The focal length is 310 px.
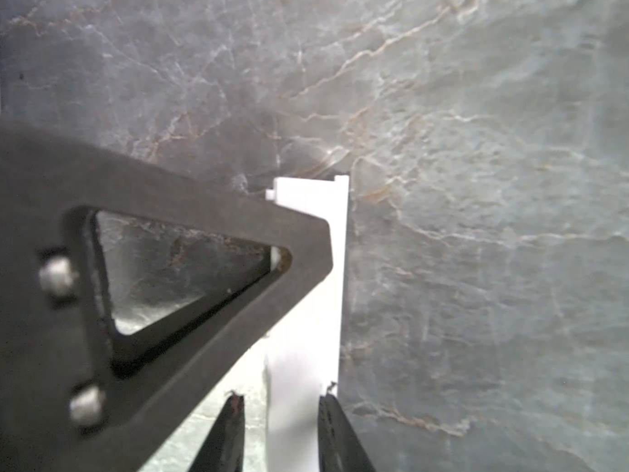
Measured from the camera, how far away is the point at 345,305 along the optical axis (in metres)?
0.103

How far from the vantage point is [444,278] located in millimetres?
98

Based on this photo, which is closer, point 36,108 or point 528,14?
point 528,14

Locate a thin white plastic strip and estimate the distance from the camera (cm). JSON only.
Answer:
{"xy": [306, 353], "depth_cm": 9.3}

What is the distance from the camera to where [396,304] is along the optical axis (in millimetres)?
101

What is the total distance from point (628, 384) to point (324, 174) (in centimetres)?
9.9

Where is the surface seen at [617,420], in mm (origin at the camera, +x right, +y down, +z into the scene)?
(83, 48, 95)

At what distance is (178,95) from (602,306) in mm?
143

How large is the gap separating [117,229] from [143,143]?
34mm

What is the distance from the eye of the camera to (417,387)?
0.102 m

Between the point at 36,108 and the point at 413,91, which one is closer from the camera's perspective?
the point at 413,91

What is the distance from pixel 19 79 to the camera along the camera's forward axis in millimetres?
116

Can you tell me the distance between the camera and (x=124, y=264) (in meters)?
0.115

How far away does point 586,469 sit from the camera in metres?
0.097

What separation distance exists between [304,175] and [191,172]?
42 mm

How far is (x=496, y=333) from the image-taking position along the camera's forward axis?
0.320 ft

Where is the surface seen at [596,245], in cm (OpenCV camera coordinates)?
(7.5, 0.3, 9.2)
